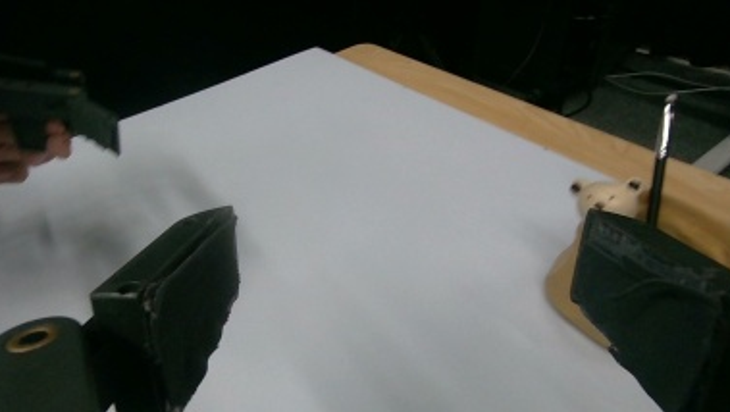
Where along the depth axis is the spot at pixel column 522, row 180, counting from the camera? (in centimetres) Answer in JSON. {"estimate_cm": 38}
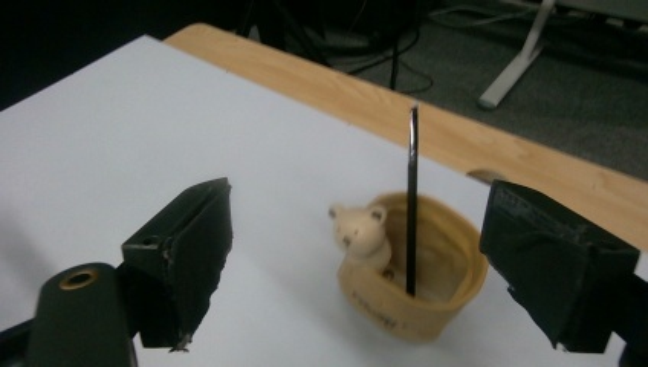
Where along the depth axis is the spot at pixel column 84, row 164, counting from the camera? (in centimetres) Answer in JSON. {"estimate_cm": 36}
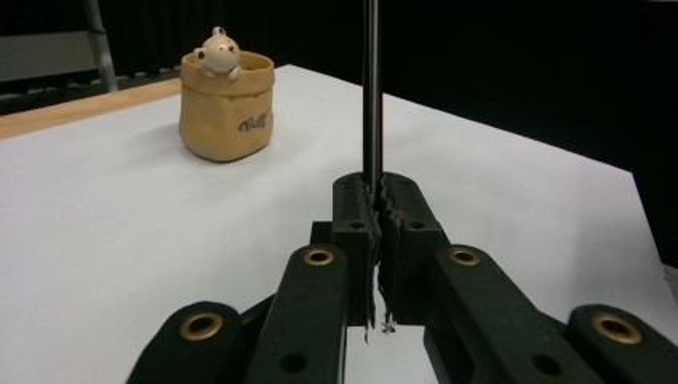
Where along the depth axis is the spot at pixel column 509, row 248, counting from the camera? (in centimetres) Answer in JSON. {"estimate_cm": 26}
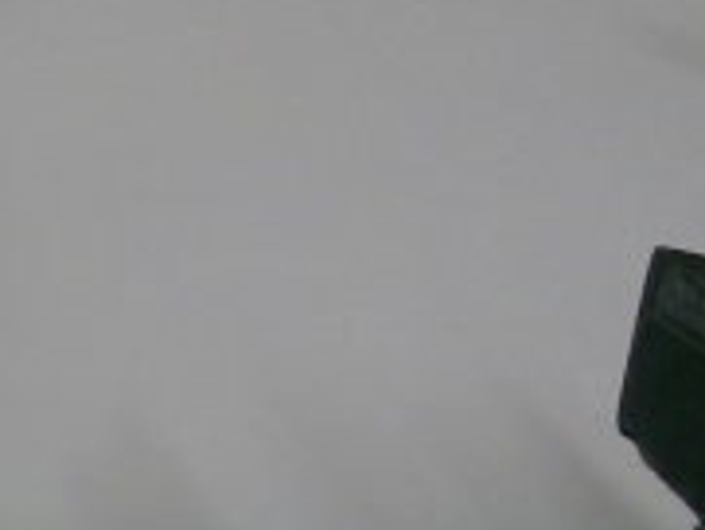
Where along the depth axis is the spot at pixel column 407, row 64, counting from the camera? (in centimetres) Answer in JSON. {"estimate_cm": 31}
